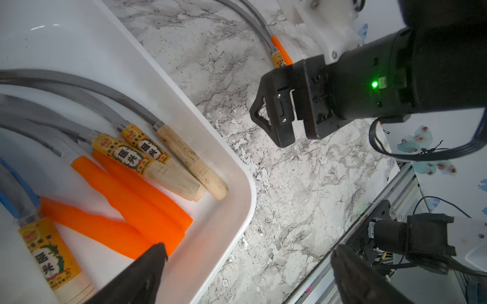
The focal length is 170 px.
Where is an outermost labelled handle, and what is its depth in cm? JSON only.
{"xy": [200, 170], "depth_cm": 24.7}
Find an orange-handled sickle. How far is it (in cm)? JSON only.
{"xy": [117, 170], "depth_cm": 20.5}
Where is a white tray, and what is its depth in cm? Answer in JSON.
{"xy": [68, 36], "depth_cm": 22.2}
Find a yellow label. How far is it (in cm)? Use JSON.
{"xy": [139, 140], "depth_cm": 22.1}
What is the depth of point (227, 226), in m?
0.22
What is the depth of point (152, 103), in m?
0.25
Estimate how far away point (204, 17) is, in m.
0.32
